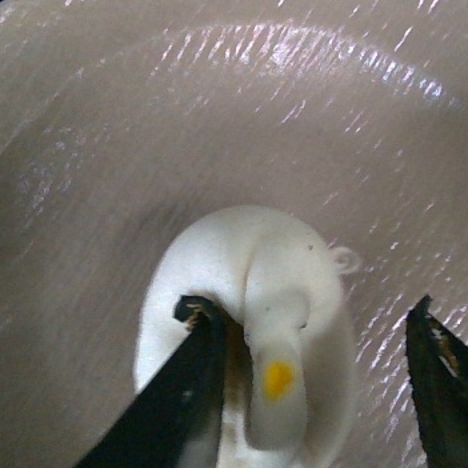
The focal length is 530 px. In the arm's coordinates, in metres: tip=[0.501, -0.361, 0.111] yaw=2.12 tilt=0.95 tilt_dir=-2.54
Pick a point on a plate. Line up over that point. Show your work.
Plate: pixel (370, 114)
Spot straight below the gripper: (308, 326)
Offset right in the picture ≈ 0.018 m
Offset up in the picture ≈ 0.062 m
Picture right, in the arm's axes = (cos(yaw), sin(yaw)) = (cos(2.12), sin(2.12)) = (-0.522, 0.853)
Picture up, in the arm's axes = (-sin(yaw), cos(yaw)) = (-0.853, -0.522)
Move = offset right * picture right + offset up * picture up = 0.018 * (-0.522, 0.853) + 0.062 * (-0.853, -0.522) = (-0.062, -0.017) m
Goal = tip + move = (0.501, -0.361) + (-0.062, -0.017) = (0.439, -0.378) m
Length of the move = sqrt((-0.062)^2 + (-0.017)^2) = 0.064 m
Already lined up (within 0.02 m)? 0.064 >= 0.02, so no
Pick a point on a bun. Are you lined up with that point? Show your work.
Bun: pixel (290, 328)
Spot straight below the gripper: (308, 326)
Offset right in the picture ≈ -0.004 m
Offset up in the picture ≈ -0.002 m
Picture right, in the arm's axes = (cos(yaw), sin(yaw)) = (cos(2.12), sin(2.12)) = (-0.522, 0.853)
Picture up, in the arm's axes = (-sin(yaw), cos(yaw)) = (-0.853, -0.522)
Move = offset right * picture right + offset up * picture up = -0.004 * (-0.522, 0.853) + (-0.002) * (-0.853, -0.522) = (0.004, -0.002) m
Goal = tip + move = (0.501, -0.361) + (0.004, -0.002) = (0.505, -0.363) m
Length of the move = sqrt(0.004^2 + (-0.002)^2) = 0.004 m
Lined up (within 0.02 m)? 0.004 < 0.02, so yes
